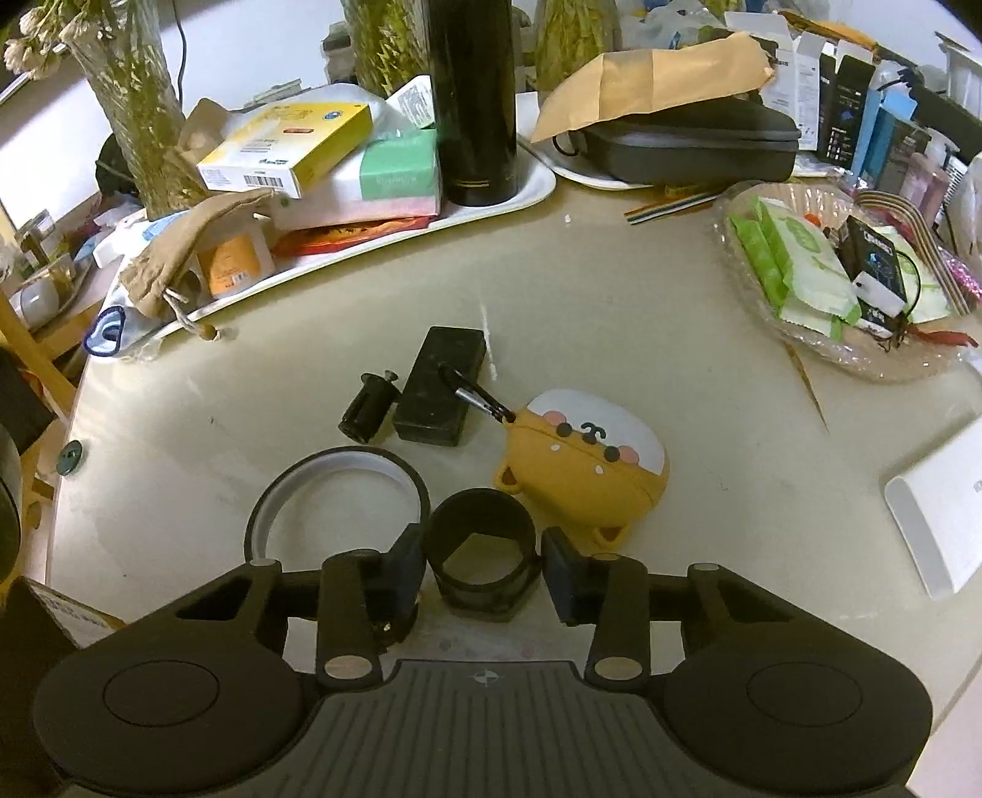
width across the orange bear-faced case = 0.048 metres
the orange bear-faced case camera range = 0.174 metres
the orange bear-faced case estimated length = 0.069 metres
